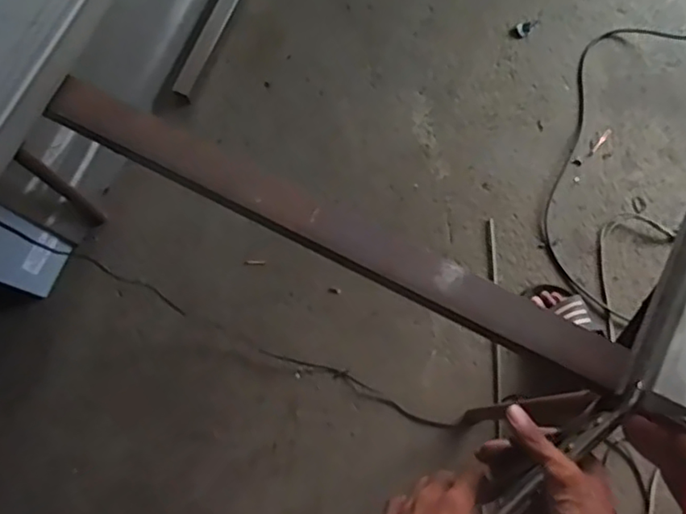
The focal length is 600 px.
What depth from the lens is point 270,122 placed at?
4.436ft

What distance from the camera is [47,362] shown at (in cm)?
128.4

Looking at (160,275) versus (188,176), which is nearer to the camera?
(188,176)

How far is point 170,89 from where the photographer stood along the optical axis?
4.453 ft

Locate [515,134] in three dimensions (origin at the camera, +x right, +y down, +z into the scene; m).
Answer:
(0.393, -0.277, 1.376)

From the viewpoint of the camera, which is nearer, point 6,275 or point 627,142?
point 6,275

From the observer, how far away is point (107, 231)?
1331 mm

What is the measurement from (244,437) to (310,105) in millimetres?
735

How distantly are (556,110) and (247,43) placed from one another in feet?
2.401

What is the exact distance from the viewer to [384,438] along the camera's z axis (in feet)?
3.983

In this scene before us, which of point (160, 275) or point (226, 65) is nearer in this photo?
point (160, 275)

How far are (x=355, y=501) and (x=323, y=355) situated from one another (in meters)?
0.300

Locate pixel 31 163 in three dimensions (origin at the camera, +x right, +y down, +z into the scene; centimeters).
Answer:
(-53.3, -16.0, 105.8)

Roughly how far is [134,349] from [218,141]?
48.0 cm

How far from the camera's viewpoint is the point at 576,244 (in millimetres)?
1313

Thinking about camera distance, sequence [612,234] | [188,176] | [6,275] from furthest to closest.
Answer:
[612,234] > [6,275] > [188,176]

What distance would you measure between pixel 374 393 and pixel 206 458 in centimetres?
36.7

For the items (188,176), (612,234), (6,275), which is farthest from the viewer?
(612,234)

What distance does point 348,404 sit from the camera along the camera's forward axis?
1.240 m

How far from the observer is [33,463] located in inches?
48.34

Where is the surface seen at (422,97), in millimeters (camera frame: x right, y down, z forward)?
(182, -363, 1384)

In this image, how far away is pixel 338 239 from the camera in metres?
0.497

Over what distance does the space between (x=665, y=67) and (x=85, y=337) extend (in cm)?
143.6
